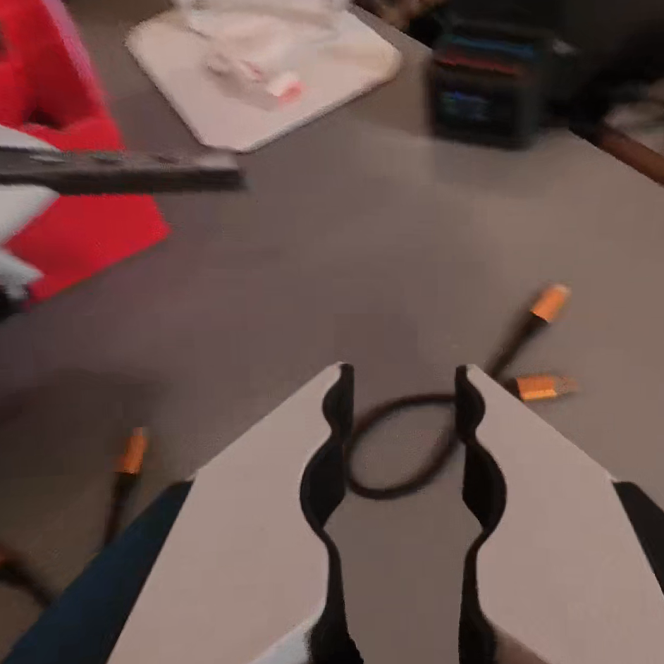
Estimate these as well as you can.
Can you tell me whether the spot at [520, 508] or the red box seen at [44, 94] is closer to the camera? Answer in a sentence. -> The spot at [520, 508] is nearer.
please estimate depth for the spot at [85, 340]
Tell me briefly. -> 383 millimeters from the camera.
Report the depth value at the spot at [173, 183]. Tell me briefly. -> Depth: 211 millimeters.
